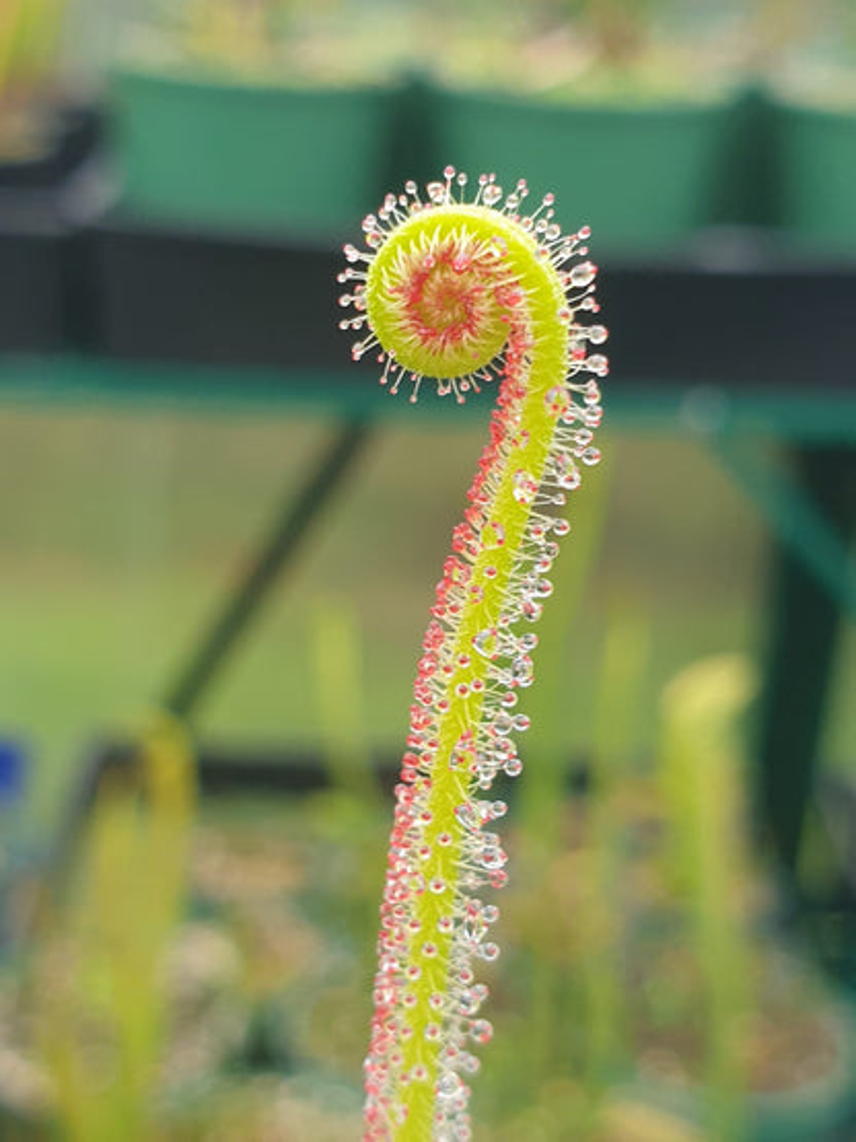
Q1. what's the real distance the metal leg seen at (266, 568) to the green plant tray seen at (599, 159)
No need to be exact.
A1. That's roughly 0.34 m.

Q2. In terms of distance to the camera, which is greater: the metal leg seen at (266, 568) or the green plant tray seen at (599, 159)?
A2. It would be the metal leg.

